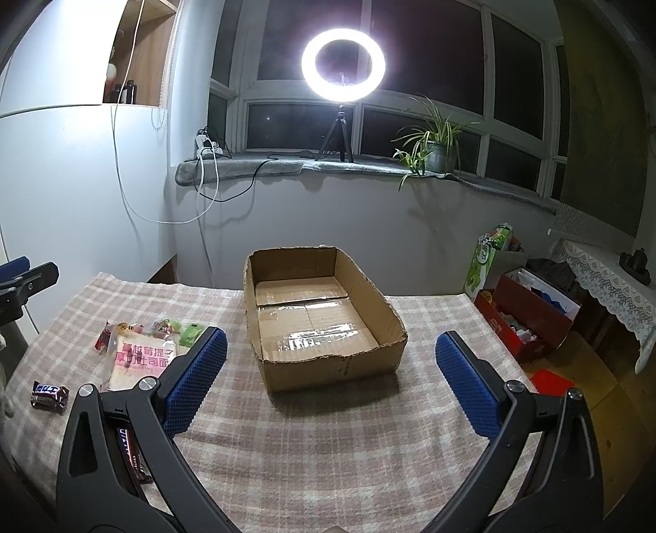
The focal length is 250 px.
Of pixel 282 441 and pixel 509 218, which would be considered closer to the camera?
pixel 282 441

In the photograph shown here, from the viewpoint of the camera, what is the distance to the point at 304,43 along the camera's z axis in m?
1.05

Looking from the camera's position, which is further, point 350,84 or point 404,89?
point 404,89

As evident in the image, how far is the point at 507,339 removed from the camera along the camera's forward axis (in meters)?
0.58

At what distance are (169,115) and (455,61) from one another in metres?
1.62

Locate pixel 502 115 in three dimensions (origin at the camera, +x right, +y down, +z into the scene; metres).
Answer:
(1.172, -0.974, 1.206)

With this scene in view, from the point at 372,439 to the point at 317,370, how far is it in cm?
9.0

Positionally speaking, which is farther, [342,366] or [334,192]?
[334,192]

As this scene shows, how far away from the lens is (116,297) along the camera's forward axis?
0.33m

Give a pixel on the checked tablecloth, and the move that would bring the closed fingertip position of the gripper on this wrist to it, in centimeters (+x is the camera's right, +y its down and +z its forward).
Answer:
(329, 443), offset (-0.2, 13.5, 6.1)

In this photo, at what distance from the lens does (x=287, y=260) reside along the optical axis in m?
0.44

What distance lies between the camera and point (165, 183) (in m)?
0.66

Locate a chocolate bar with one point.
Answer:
[49,395]

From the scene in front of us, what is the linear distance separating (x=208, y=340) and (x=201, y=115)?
1.03 metres

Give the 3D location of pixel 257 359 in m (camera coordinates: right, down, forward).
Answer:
(-0.067, 0.094, 0.216)

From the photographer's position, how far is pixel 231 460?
6.24 inches

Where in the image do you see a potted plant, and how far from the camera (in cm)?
(436,148), 63.8 cm

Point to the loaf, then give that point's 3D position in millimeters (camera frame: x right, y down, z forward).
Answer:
(142, 357), at (-190, 100, 190)

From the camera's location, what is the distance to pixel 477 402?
0.07 meters

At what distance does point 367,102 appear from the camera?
120.9 centimetres

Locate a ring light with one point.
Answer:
[344,62]

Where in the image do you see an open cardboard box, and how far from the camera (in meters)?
[323,324], 0.349 meters

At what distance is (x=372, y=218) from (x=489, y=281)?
470mm
